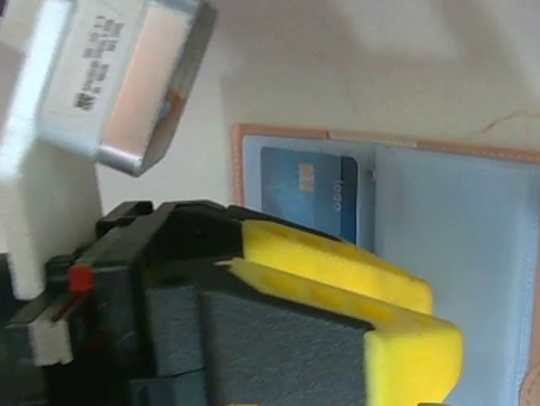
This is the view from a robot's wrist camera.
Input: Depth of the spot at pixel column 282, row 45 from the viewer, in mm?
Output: 255
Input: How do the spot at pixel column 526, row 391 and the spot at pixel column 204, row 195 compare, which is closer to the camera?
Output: spot at pixel column 526, row 391
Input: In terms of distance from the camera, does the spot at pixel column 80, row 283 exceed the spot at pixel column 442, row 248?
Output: No
